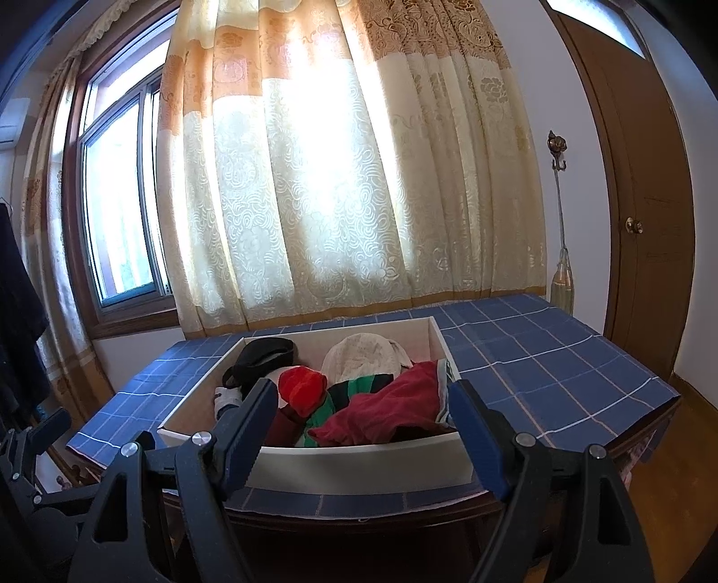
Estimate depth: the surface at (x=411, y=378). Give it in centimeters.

I'd estimate 26.6 centimeters.

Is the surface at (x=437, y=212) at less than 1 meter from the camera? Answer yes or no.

Yes.

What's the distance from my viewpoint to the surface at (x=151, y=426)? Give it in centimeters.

36.6 centimeters or so.

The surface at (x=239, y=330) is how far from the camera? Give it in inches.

30.7 inches from the camera.

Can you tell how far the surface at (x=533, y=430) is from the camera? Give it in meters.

It's roughly 0.271 meters from the lens.

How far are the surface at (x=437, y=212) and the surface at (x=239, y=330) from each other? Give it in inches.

approx 25.5 inches

